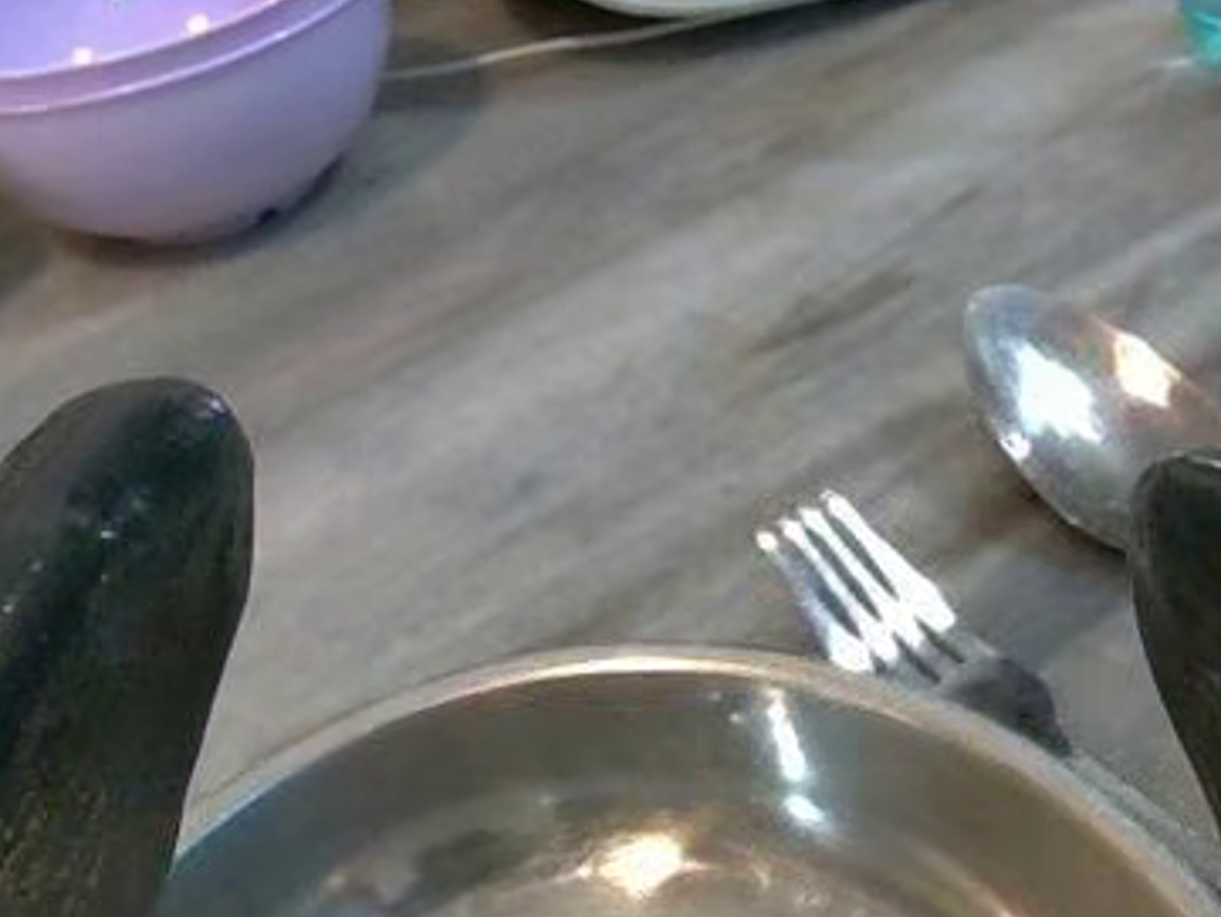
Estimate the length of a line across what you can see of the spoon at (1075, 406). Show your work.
Real span ≈ 3.1 cm
Edge pixels: (1018, 464), (1142, 340)
Span in pixels = √((1142 − 1018)² + (464 − 340)²) = 175 px
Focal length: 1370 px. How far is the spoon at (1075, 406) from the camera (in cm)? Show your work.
Depth = focal length × real span / span in pixels = 1370 × 3.1 / 175 = 24.3 cm
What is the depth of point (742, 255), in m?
0.349
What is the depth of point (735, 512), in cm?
27.0
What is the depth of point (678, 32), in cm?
47.2
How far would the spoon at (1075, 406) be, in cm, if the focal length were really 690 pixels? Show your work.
Depth = focal length × real span / span in pixels = 690 × 3.1 / 175 = 12.2 cm
